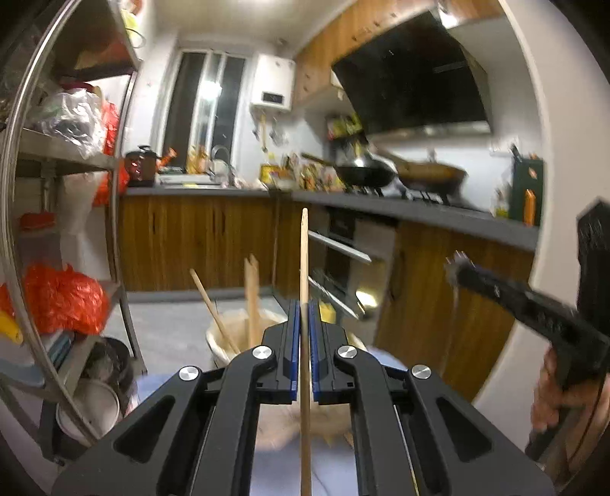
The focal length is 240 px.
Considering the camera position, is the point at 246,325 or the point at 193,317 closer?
the point at 246,325

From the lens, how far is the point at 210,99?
68.50 inches

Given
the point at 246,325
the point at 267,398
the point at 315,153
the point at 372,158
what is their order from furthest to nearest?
the point at 315,153 > the point at 372,158 > the point at 246,325 > the point at 267,398

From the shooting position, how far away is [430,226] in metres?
0.535

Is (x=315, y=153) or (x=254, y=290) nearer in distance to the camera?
(x=254, y=290)

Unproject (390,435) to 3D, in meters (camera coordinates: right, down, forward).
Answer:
(0.022, 0.045, 0.041)

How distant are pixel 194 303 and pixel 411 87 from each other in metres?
1.851

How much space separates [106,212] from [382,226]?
155.2cm

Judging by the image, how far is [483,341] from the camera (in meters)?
0.379

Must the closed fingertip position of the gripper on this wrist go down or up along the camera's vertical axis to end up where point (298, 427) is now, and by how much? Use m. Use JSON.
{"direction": "down", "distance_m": 0.168}

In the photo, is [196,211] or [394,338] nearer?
[394,338]

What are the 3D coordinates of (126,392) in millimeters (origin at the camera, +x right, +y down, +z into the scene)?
(-637, 512, 547)

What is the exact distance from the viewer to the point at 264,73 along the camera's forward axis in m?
1.595

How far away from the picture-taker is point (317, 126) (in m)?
1.831

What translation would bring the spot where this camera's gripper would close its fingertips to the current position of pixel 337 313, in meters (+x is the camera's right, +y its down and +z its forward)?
(0.148, 0.228, 0.812)

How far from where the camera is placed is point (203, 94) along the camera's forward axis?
66.72 inches

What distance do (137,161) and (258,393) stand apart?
1.668 metres

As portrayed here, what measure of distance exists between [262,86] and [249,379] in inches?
84.75

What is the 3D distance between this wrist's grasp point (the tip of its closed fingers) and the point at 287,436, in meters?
0.188

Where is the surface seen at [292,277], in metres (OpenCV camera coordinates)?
(-0.057, 0.163, 1.379)

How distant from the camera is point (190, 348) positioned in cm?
104.1

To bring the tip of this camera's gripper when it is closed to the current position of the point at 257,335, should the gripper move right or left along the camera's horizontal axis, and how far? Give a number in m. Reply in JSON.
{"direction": "left", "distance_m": 0.045}

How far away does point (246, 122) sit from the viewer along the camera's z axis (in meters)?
1.837

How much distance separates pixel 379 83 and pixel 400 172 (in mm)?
641

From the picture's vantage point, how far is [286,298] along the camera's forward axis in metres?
1.497

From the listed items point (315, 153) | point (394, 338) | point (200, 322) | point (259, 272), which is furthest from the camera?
point (315, 153)

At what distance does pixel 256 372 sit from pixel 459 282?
175mm
